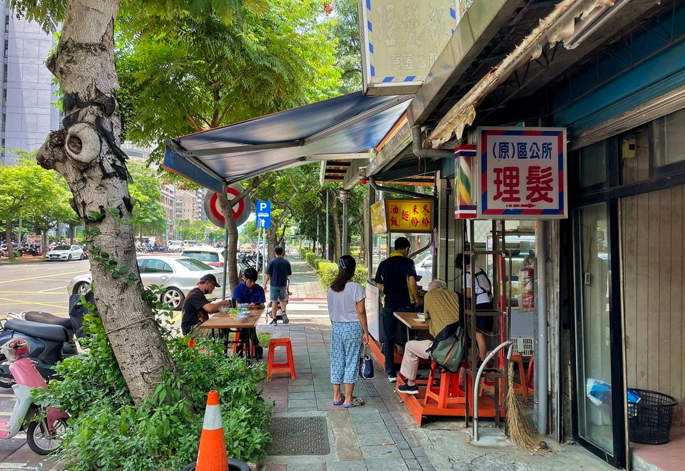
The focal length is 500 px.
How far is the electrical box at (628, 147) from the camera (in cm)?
360.8
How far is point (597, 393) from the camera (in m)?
3.990
